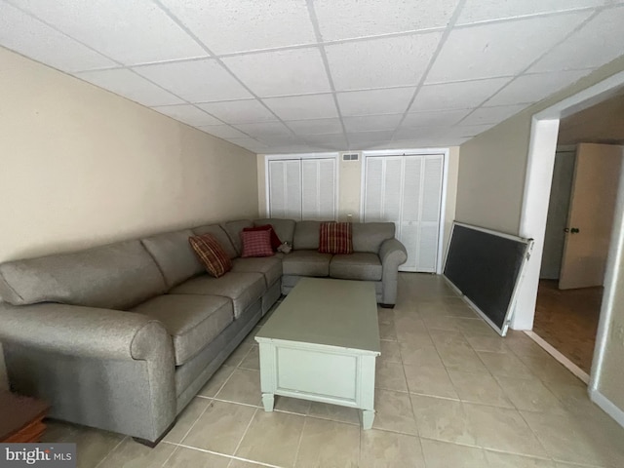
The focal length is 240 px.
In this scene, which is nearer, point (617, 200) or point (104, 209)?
point (617, 200)

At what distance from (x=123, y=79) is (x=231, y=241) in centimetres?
178

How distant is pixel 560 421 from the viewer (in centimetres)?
135

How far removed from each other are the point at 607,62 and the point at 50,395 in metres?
3.62

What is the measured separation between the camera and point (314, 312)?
5.49ft

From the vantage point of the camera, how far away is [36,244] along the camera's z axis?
4.78 ft

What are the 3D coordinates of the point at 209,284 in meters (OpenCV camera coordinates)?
(-0.87, 0.42, 2.04)

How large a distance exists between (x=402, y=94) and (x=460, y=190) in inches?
93.1

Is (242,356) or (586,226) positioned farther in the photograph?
(586,226)

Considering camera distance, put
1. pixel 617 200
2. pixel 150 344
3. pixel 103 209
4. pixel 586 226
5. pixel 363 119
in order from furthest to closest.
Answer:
pixel 586 226
pixel 363 119
pixel 103 209
pixel 617 200
pixel 150 344

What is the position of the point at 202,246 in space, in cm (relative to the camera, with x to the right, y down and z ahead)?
(-103, 11, 227)

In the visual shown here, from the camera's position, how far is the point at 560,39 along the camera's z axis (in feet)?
3.97

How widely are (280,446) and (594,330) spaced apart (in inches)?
117

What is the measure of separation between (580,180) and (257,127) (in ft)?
13.4

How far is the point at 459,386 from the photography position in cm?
160

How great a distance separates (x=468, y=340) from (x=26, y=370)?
2997 millimetres

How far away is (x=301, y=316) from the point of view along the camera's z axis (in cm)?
161

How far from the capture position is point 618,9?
1.02m

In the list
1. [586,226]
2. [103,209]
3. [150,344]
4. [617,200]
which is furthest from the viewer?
[586,226]

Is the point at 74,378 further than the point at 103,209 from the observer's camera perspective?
No

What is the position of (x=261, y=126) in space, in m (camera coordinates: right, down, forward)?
(-0.55, -1.18, 2.65)

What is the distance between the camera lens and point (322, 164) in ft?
13.5

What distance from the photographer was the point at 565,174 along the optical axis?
11.3 ft
